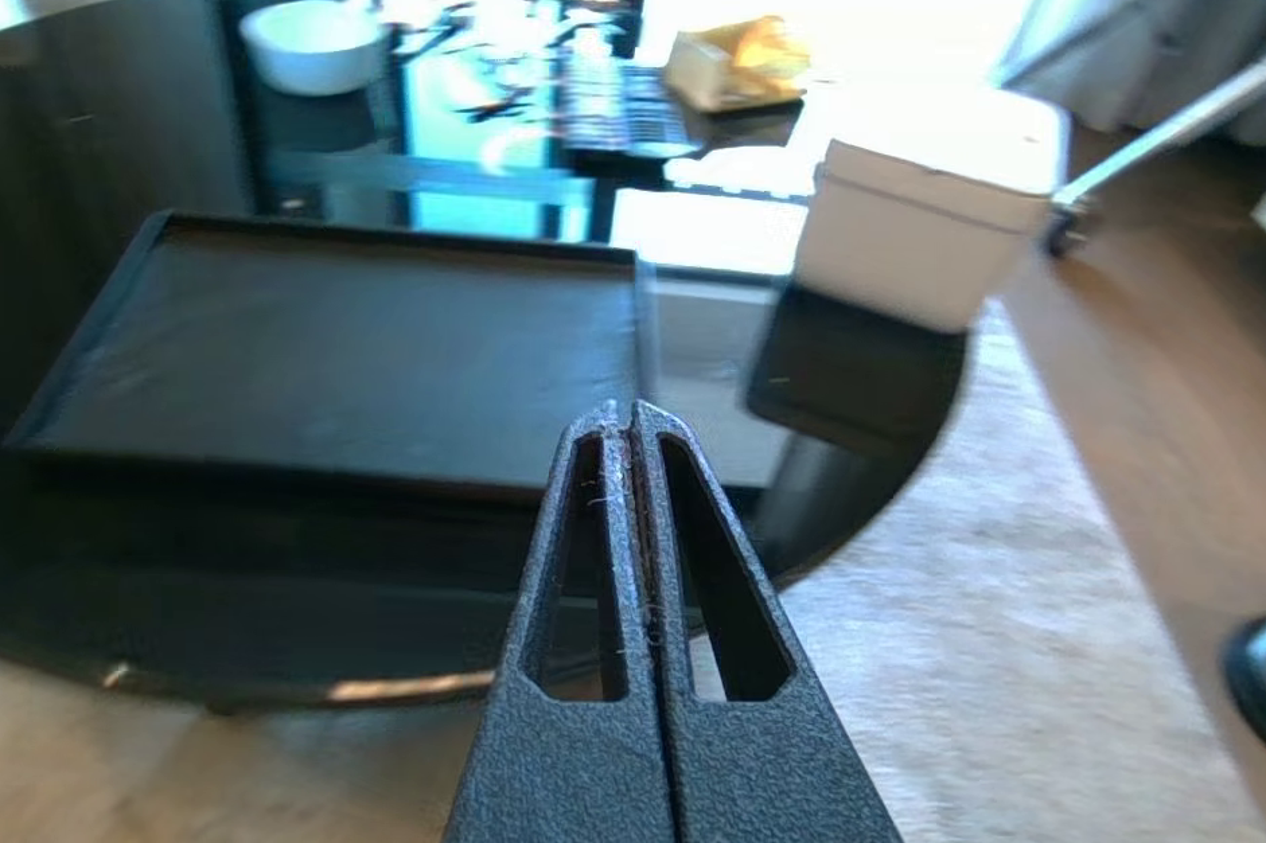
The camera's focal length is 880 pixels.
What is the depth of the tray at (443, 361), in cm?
54.6
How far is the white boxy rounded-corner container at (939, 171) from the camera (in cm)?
60.5
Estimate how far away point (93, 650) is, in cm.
40.2
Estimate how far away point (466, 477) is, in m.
0.48
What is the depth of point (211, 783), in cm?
83.0
